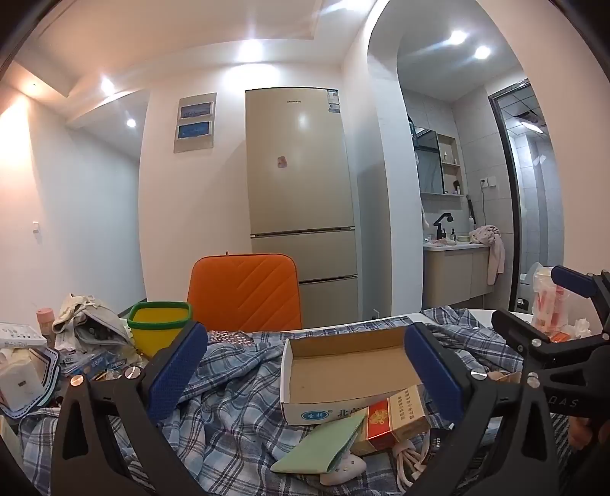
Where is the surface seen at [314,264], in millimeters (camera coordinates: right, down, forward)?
(54, 50, 1147)

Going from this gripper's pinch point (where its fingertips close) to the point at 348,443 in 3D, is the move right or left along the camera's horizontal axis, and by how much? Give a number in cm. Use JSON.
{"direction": "right", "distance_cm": 4.1}

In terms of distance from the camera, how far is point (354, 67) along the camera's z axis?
4.403ft

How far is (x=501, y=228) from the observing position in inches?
57.98

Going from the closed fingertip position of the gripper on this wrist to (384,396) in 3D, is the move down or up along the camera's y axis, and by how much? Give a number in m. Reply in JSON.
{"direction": "down", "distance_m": 0.130}

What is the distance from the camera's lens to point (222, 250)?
1.57 m

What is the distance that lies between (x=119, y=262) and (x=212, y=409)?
10.907 ft

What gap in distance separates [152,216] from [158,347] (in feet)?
4.82

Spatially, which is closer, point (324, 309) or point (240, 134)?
point (324, 309)

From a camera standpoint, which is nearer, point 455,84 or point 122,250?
point 455,84

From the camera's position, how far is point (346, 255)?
1.17m

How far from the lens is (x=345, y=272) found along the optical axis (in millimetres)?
1175

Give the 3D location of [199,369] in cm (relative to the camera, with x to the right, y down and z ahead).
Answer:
(-15.6, 17.2, 29.5)

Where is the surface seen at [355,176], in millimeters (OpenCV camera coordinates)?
(391, -592, 1689)

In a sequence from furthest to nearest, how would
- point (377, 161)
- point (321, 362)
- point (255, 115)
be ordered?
point (377, 161) → point (255, 115) → point (321, 362)

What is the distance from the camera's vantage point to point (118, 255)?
2.49 metres

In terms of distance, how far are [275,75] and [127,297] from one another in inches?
130.64

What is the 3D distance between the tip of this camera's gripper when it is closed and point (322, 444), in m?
0.15

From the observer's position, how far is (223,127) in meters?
1.48

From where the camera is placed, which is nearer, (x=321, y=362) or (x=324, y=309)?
(x=321, y=362)

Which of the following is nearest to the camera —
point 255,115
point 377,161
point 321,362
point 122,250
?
point 321,362

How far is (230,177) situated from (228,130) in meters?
0.38

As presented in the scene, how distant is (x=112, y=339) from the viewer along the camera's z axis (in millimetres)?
320

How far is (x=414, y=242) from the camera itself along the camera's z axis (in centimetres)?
131.1

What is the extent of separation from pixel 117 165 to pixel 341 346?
365.5 centimetres

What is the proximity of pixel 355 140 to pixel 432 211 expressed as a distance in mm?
885

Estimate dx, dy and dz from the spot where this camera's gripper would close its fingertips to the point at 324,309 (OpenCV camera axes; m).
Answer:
(0.105, 0.243, 1.039)
